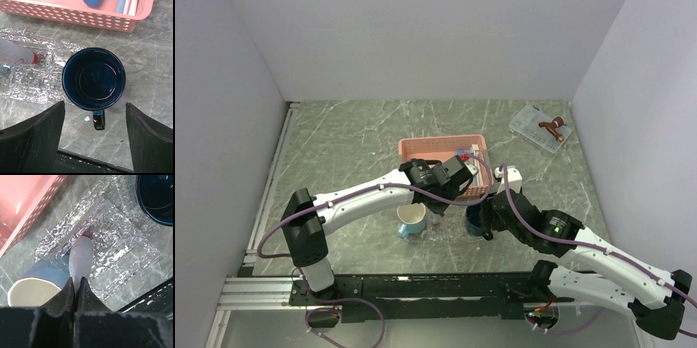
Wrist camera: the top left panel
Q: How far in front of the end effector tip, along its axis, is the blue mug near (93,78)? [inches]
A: Something like 4.6 in.
